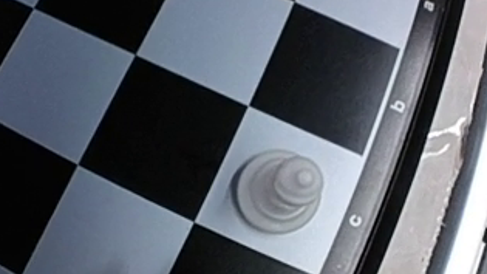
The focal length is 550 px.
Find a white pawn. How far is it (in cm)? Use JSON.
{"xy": [280, 184], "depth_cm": 11.8}
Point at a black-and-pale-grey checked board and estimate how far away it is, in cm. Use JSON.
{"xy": [2, 19], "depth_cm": 14.5}
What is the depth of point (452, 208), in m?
0.140
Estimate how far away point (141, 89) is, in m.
0.137
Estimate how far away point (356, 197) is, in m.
0.126
